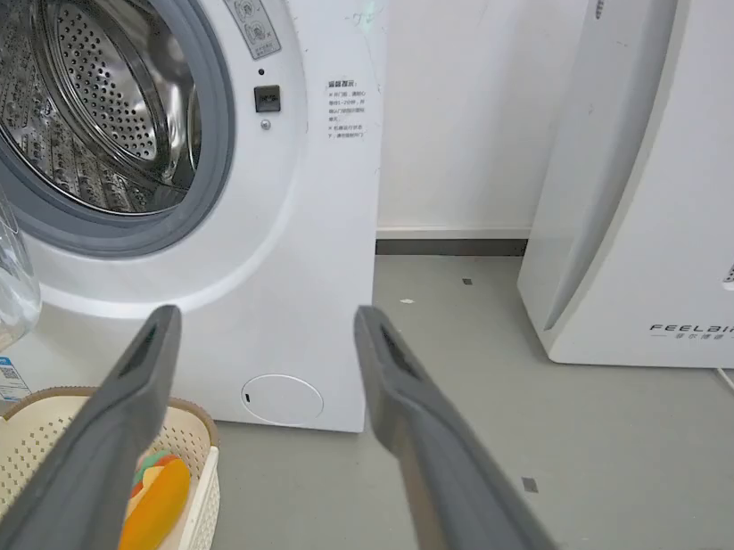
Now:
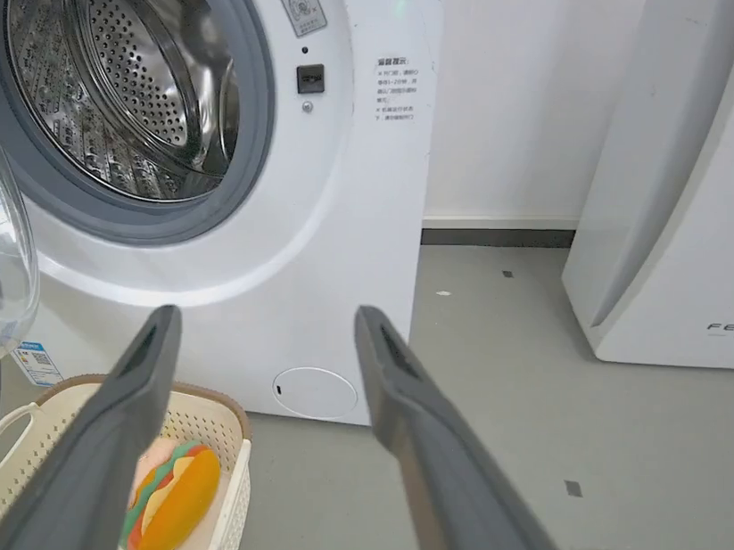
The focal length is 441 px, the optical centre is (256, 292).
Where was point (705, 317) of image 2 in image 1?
[648, 319]
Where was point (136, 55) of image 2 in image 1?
[104, 72]
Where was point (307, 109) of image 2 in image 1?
[265, 126]
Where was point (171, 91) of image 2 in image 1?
[140, 107]
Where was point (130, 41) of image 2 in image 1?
[99, 58]
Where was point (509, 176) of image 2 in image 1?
[466, 188]
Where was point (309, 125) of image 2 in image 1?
[268, 141]
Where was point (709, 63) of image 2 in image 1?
[638, 83]
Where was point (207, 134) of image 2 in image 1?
[176, 148]
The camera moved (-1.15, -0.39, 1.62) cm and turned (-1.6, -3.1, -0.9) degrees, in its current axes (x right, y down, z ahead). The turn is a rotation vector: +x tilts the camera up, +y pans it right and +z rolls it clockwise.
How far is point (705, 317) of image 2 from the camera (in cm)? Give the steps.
Match in image 1: (648, 319)
Lens distortion: too large to triangulate
Estimated depth ~ 56.1 cm
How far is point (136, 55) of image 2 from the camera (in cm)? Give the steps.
Match in image 1: (104, 72)
Lens distortion: small
With the camera's turn undone = (104, 72) rotated by (1.6, 3.1, 0.9) degrees = (132, 58)
Shift in x = 132 - 136 = -4 px, too small to triangulate
Estimated depth ~ 74.6 cm
